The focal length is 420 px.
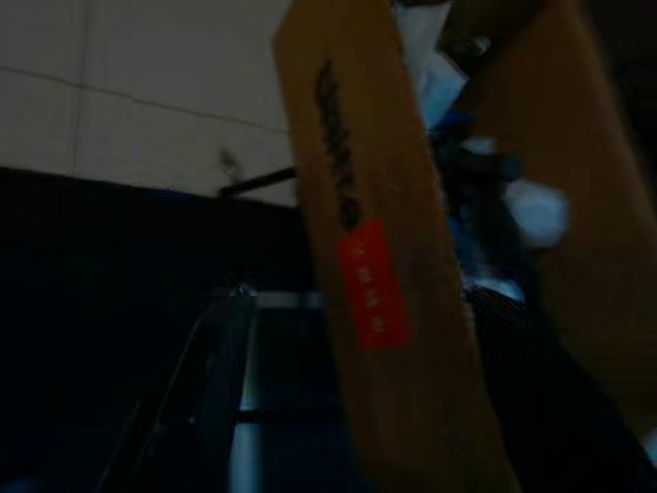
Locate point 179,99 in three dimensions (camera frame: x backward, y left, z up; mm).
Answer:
(-869, 307, 297)

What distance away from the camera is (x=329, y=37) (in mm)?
360

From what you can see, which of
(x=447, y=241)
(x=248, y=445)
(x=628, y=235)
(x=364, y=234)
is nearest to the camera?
(x=447, y=241)

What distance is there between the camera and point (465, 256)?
1.383 ft

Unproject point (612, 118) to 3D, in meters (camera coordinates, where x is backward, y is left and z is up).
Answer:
(-0.459, -0.324, 0.137)

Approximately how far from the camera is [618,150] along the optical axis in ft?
1.490

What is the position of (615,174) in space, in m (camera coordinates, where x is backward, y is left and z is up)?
(-0.456, -0.325, 0.074)

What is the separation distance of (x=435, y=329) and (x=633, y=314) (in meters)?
0.308

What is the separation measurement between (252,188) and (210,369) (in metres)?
0.770

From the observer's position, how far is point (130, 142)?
79.3cm

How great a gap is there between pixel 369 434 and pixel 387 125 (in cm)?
26.0

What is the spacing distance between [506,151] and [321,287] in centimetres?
32.7

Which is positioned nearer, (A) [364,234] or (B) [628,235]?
(A) [364,234]

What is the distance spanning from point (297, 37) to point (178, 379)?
0.409m

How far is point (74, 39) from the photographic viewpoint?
79.5 cm

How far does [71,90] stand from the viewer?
0.766m

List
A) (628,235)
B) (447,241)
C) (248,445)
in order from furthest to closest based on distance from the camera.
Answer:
1. (248,445)
2. (628,235)
3. (447,241)

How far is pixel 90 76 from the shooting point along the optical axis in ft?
2.597

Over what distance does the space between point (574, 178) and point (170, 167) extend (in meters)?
0.692

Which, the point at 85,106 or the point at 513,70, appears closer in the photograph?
the point at 513,70

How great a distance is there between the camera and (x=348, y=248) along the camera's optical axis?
35.9cm

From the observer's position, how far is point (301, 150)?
0.423m

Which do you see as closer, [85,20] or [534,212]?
[534,212]
